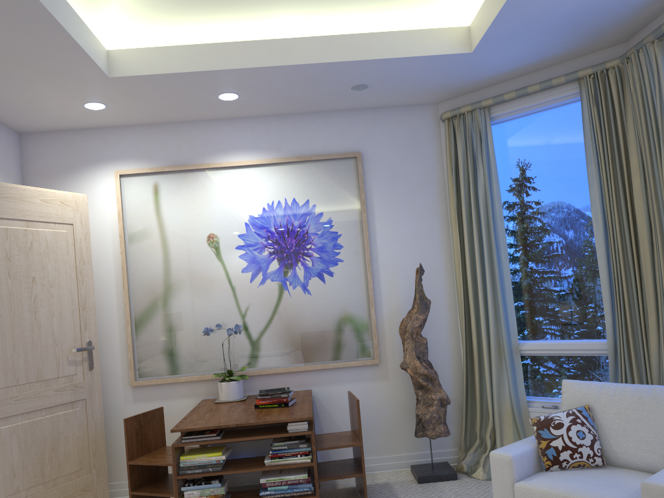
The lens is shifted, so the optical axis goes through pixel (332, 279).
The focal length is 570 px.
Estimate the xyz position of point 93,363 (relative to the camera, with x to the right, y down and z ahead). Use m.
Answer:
(-1.53, 0.54, 3.68)

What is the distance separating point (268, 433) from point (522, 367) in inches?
67.6

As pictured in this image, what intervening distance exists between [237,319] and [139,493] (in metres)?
1.22

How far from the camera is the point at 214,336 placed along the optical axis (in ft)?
12.8

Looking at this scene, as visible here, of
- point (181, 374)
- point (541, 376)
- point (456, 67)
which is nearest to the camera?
point (456, 67)

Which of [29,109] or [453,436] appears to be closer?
[29,109]

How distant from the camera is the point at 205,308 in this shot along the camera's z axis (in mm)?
3897

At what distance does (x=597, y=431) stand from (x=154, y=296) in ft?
9.15

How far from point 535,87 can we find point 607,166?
0.66 m

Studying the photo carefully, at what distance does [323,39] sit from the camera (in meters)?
3.15

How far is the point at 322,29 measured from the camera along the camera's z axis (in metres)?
3.26

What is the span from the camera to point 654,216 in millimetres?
3020

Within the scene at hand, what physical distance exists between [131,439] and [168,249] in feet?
4.13

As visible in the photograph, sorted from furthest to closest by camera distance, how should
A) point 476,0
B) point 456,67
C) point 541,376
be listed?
point 541,376, point 456,67, point 476,0

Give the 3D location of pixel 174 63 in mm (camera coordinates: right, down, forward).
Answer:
(-857, -1176, 3118)

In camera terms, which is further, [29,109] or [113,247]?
[113,247]

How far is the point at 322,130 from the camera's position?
157 inches

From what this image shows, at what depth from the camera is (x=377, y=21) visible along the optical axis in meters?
3.24

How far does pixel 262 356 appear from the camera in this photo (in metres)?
3.90

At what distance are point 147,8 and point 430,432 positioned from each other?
2949 mm

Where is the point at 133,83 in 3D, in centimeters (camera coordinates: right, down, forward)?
(-111, -110, 321)

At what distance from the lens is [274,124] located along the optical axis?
13.0ft

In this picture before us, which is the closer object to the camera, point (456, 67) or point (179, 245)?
point (456, 67)
